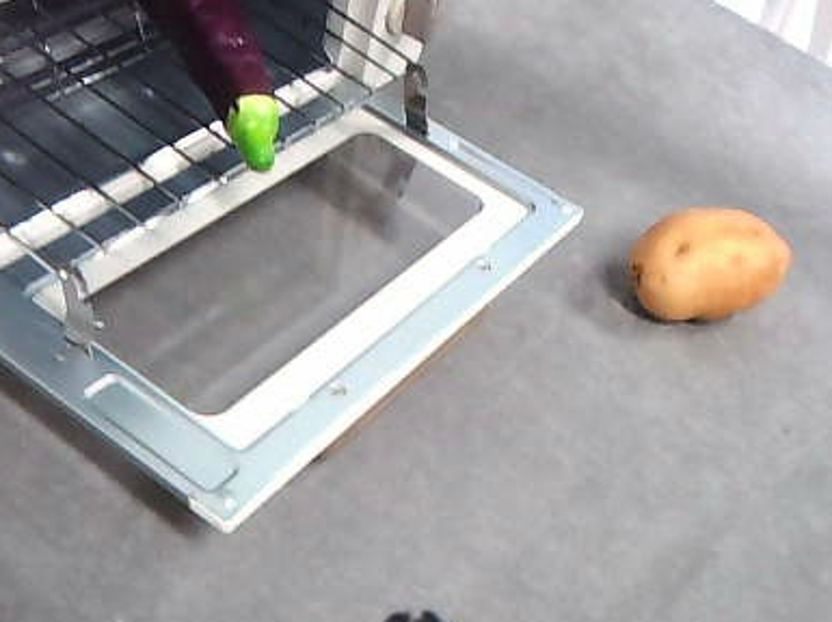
<question>Where, right or left, would the potato be in a top-bottom flipped copy of the picture?</question>
<answer>right</answer>
<question>If only the right half of the picture were kept, would the potato be cropped out?</question>
<answer>no</answer>
